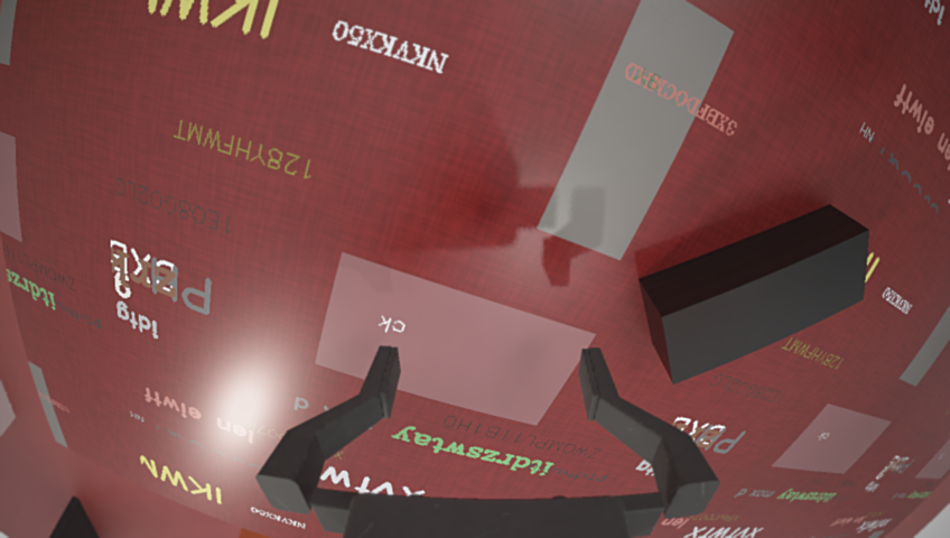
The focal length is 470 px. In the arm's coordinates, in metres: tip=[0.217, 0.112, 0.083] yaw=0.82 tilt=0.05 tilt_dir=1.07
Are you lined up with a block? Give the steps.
Block: at (755, 291)
Where the gripper would land: (486, 307)
Offset right in the image ≈ 0.108 m
Offset up in the image ≈ 0.022 m
Image right, in the arm's axes = (cos(yaw), sin(yaw)) = (cos(0.82), sin(0.82)) = (0.682, 0.731)
Image up, in the arm's axes = (-sin(yaw), cos(yaw)) = (-0.731, 0.682)
Move = offset right × image right + offset up × image up = 0.108 × (0.682, 0.731) + 0.022 × (-0.731, 0.682) = (0.058, 0.094) m
Goal = tip + move = (0.217, 0.112) + (0.058, 0.094) = (0.275, 0.206) m
Distance to move = √(0.058² + 0.094²) = 0.110 m
Lined up (within 0.02 m)? 0.110 ≥ 0.02, so no
